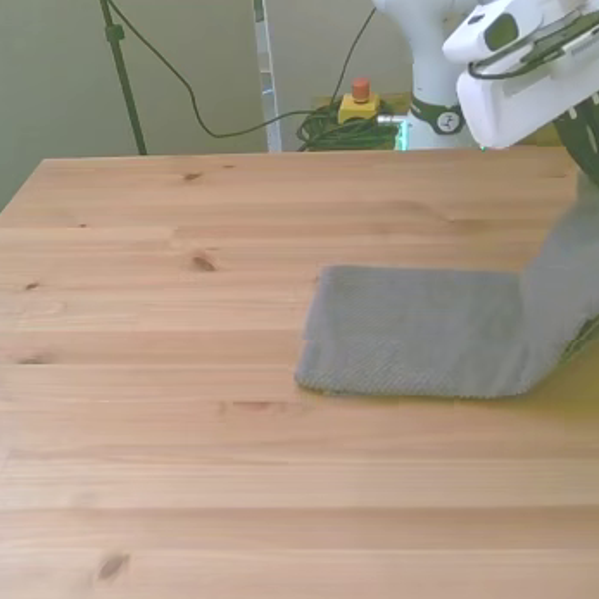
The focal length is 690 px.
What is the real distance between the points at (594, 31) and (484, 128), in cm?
13.5
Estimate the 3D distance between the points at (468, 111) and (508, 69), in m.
0.048
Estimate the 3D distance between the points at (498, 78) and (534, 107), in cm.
4.4
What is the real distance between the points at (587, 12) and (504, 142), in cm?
13.5
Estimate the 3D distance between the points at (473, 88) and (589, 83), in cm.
11.3
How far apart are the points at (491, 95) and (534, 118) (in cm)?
4.8
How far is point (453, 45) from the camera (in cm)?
59.4
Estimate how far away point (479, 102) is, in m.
0.576
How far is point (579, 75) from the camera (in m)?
0.602
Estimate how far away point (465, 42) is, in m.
0.574
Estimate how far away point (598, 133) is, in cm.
62.6
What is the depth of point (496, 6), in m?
0.574
